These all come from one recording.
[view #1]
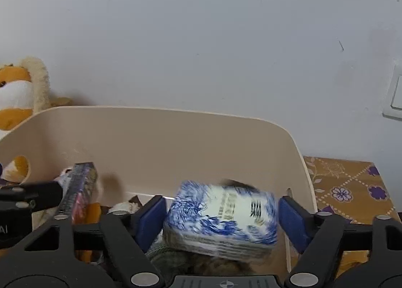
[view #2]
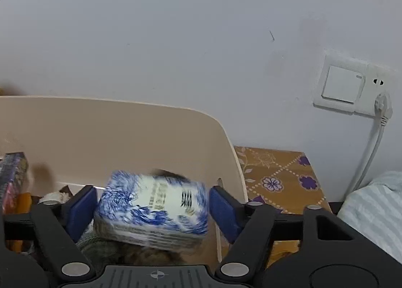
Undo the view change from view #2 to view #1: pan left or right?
right
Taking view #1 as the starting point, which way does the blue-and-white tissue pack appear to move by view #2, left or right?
left
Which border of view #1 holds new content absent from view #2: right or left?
left
